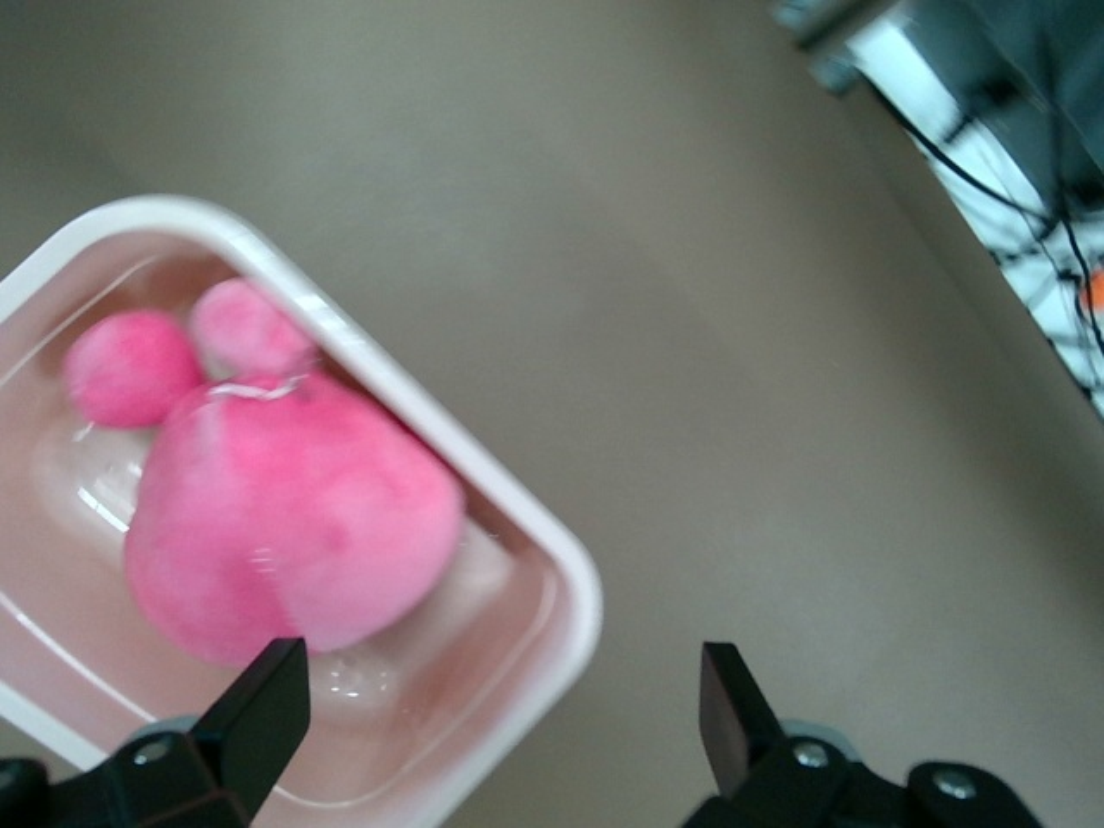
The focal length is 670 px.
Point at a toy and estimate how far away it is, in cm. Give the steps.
Position in the image: (297, 516)
Edge pixels: (216, 285), (329, 649)
Size in the image = sqrt((329 - 216)^2 + (649 - 285)^2) = 381 px
True size ≈ 19.3 cm
Distance = focal length * true size / size in the image = 670 * 19.3 / 381 = 33.9 cm
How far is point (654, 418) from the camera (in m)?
0.511
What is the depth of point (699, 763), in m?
0.549
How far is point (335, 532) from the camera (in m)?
0.332
